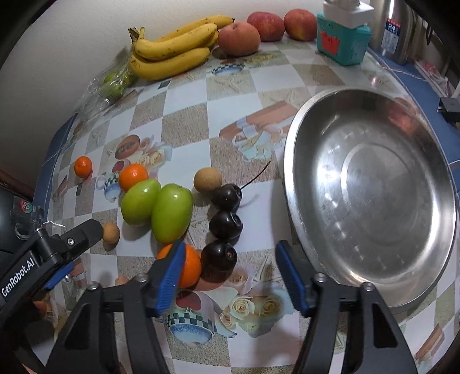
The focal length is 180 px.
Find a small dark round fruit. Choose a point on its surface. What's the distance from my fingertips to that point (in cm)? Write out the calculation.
Where the fingertips would meet: pixel (230, 246), depth ~ 12.9 cm
Small dark round fruit: pixel (226, 225), depth ~ 13.6 cm
Ahead = object depth - fingertip depth = 13.6 - 12.9 = 0.7 cm
Right of the fingertips ~ -0.4 cm
Down from the fingertips ~ -1.5 cm
Straight-line distance = sqrt(ahead**2 + right**2 + down**2) = sqrt(0.7**2 + (-0.4)**2 + (-1.5)**2) = 1.7 cm
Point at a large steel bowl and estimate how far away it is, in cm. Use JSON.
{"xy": [371, 194], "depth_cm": 13.3}
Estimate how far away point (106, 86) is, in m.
0.243
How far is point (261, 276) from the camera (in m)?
0.139
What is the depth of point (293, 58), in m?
0.205
